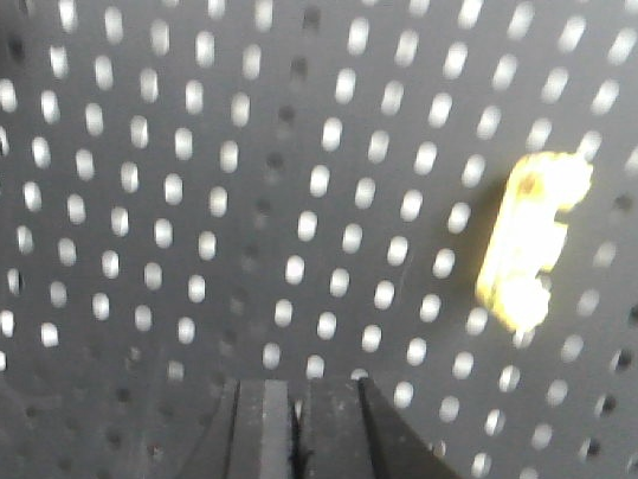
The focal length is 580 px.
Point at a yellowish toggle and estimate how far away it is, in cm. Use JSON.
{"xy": [529, 243], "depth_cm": 18.9}
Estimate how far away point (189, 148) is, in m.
0.203
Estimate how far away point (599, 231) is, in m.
0.196
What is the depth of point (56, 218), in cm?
21.0
